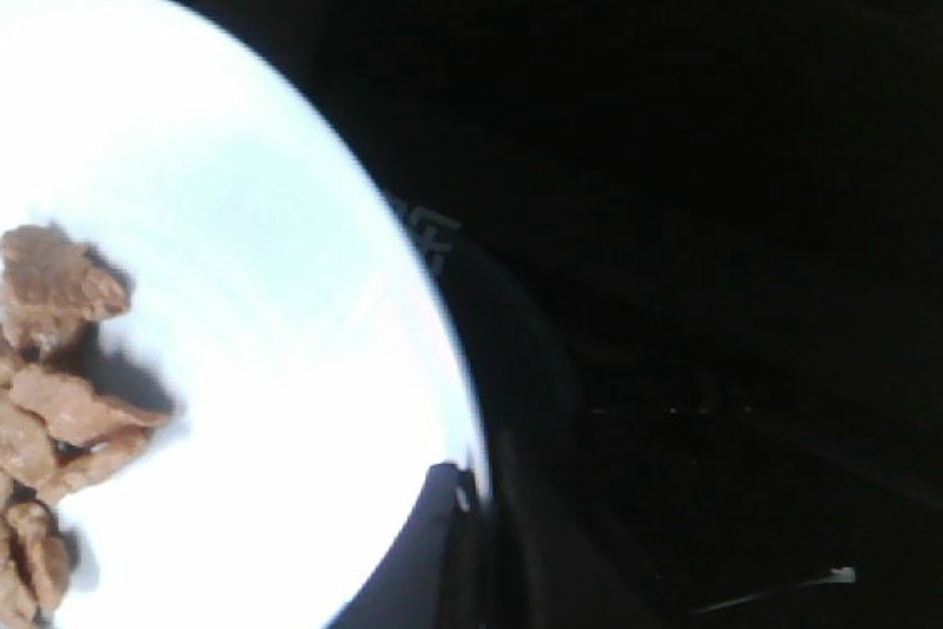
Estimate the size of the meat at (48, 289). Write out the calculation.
Actual size: about 2.5 cm
Edge pixels: (8, 231), (81, 335)
Size in pixels = sqrt((81 - 8)^2 + (335 - 231)^2) = 127 px
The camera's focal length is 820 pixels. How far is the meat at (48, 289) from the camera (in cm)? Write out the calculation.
Depth = focal length * actual size / size in pixels = 820 * 2.5 / 127 = 16.1 cm
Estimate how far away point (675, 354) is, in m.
0.193
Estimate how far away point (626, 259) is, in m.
0.197
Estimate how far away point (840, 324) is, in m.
0.188
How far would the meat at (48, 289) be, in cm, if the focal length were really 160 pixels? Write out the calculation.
Depth = focal length * actual size / size in pixels = 160 * 2.5 / 127 = 3.1 cm
